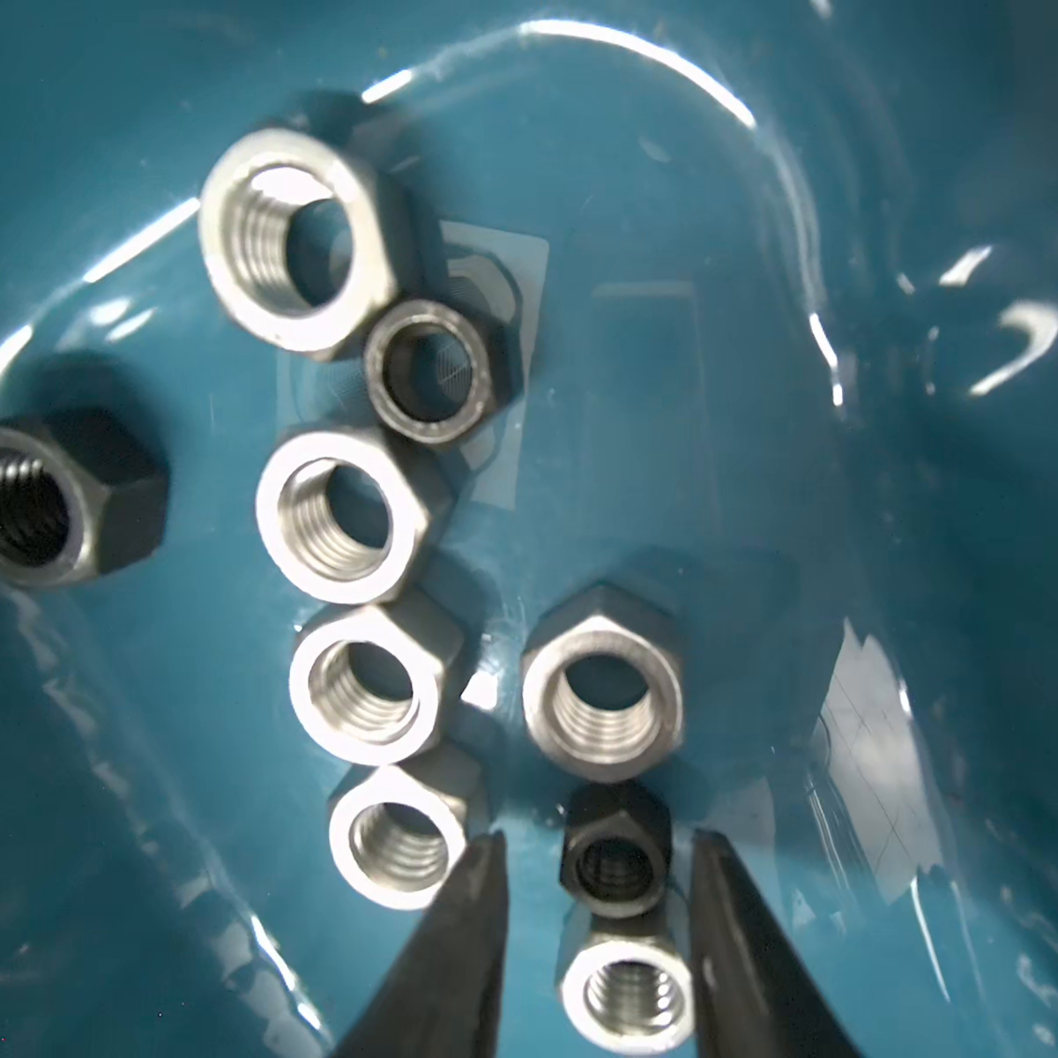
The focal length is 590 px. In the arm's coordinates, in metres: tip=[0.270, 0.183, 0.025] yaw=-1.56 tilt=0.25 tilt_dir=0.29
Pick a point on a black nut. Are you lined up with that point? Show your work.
Black nut: at (615, 861)
Where the gripper would land: (606, 863)
Gap right in the image: about 0.002 m
Gap up in the image: about -0.001 m
Image right, in the arm's axes = (cos(yaw), sin(yaw)) = (cos(-1.56), sin(-1.56)) = (0.011, -1.000)
Image up, in the arm's axes = (-sin(yaw), cos(yaw)) = (1.000, 0.011)
Move = gap right * image right + gap up * image up = 0.002 * (0.011, -1.000) + (-0.001) * (1.000, 0.011) = (-0.001, -0.002) m
Target = tip + move = (0.270, 0.183) + (-0.001, -0.002) = (0.269, 0.181) m
Length of the move = sqrt((-0.001)^2 + (-0.002)^2) = 0.002 m
Lined up (within 0.02 m)? 0.002 < 0.02, so yes
